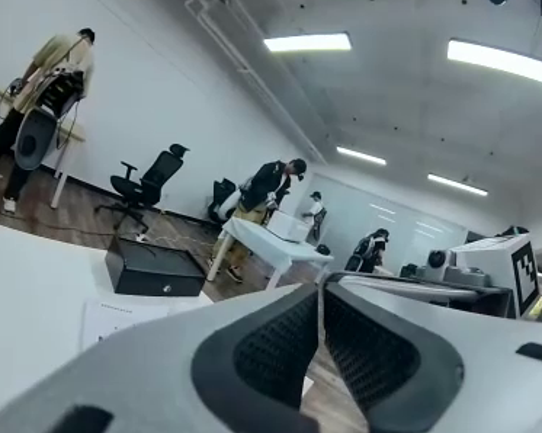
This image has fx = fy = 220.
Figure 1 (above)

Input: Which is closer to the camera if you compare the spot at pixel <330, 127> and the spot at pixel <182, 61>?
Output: spot at pixel <182, 61>
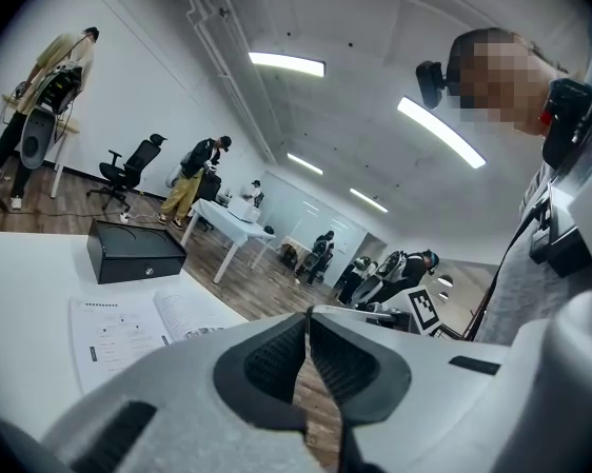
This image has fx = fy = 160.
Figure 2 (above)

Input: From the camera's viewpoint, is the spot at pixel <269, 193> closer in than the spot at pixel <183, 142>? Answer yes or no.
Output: no
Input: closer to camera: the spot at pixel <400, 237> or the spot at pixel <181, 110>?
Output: spot at pixel <181, 110>
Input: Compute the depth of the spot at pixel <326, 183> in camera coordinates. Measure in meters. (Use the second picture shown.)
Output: 5.2
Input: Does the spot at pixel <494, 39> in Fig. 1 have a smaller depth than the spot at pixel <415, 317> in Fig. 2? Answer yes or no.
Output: no
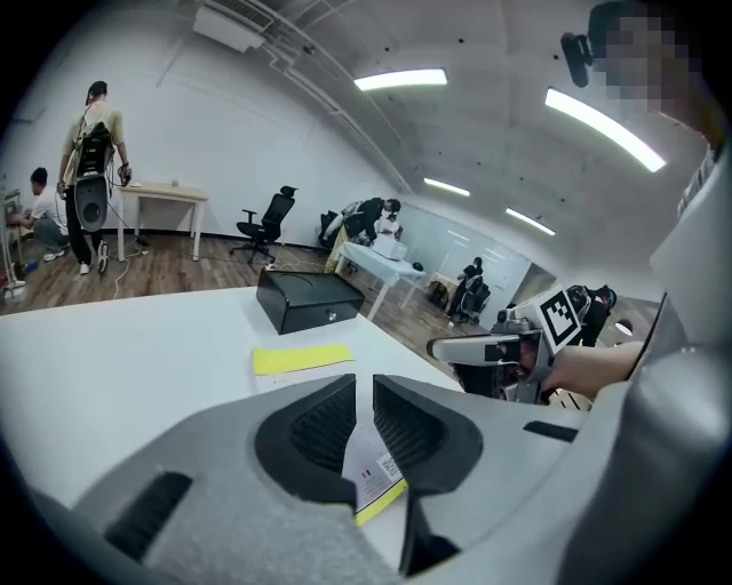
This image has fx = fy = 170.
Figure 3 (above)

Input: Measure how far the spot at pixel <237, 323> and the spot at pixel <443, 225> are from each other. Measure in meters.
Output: 5.4
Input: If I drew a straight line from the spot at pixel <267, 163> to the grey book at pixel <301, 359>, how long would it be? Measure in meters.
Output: 3.4
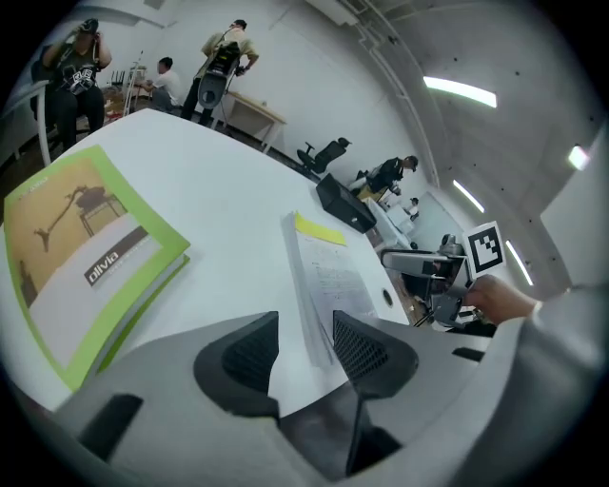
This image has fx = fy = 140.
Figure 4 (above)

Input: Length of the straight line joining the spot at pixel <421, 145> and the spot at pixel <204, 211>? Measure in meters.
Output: 4.9
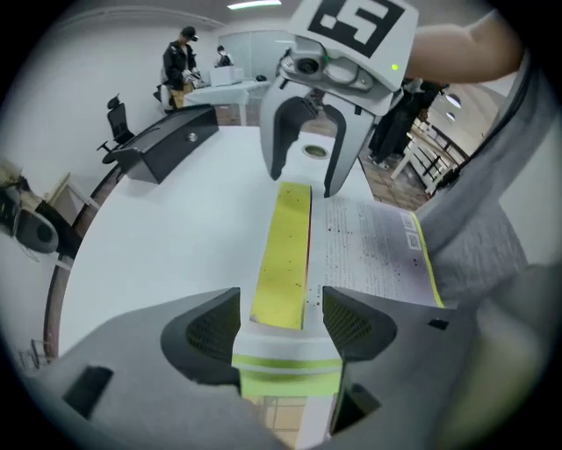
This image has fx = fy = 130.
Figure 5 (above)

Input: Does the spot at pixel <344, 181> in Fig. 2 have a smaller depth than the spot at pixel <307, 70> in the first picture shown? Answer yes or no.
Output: no
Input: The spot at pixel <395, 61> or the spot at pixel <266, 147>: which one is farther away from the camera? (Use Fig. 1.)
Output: spot at pixel <266, 147>
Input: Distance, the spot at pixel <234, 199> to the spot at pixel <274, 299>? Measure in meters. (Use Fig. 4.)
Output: 0.2
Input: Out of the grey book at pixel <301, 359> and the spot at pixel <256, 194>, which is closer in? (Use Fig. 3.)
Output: grey book at pixel <301, 359>
